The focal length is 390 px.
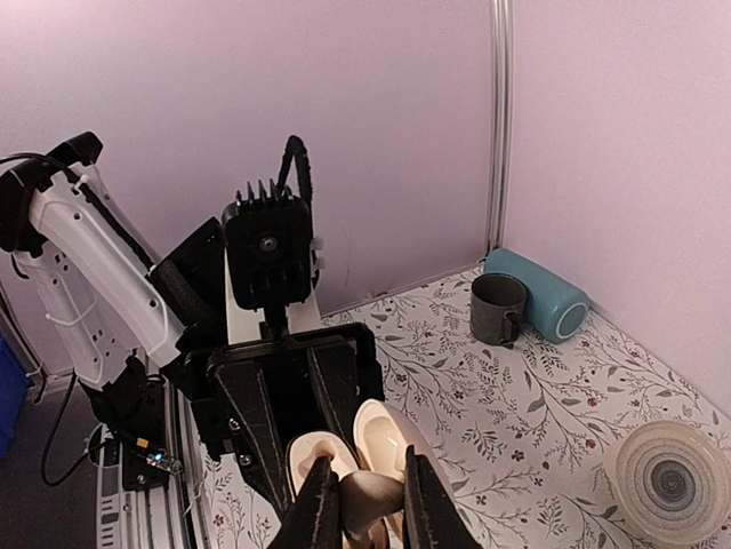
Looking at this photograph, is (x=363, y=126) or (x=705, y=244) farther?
(x=363, y=126)

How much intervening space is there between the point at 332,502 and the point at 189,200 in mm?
596

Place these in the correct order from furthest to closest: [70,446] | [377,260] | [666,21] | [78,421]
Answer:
[377,260] → [78,421] → [70,446] → [666,21]

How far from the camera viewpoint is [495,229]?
0.860 m

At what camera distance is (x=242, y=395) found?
0.499 feet

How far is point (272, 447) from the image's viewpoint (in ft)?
0.429

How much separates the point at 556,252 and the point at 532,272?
14.3cm

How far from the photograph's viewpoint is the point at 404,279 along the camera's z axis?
84.0 cm

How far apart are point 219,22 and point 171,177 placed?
251 millimetres

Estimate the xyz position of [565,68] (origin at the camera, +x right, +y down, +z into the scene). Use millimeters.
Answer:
(343, -351, 548)

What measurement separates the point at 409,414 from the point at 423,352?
0.124m

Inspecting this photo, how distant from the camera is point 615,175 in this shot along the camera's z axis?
533 mm

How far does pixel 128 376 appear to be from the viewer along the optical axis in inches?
16.10

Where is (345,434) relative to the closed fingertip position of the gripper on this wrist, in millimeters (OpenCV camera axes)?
(-9, 8, 43)

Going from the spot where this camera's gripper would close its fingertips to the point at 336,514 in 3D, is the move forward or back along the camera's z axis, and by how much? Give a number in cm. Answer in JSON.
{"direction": "back", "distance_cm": 1.7}

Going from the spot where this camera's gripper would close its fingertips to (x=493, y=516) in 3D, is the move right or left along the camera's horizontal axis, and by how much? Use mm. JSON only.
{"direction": "right", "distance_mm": 143}

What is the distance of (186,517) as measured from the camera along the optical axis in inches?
15.00

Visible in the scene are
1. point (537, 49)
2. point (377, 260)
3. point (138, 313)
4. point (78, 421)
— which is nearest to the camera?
point (138, 313)

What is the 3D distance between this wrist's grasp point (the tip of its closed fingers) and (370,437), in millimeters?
21

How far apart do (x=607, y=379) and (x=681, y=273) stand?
7.89 inches

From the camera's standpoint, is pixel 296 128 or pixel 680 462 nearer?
pixel 680 462

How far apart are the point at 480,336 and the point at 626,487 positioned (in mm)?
331

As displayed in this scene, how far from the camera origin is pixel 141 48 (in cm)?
43.4

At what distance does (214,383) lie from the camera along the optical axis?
0.541 feet

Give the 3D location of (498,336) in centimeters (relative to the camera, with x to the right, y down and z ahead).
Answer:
(20.8, 10.2, 58.7)

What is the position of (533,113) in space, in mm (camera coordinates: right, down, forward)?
(319, -302, 656)

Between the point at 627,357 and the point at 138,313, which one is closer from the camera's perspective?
the point at 138,313
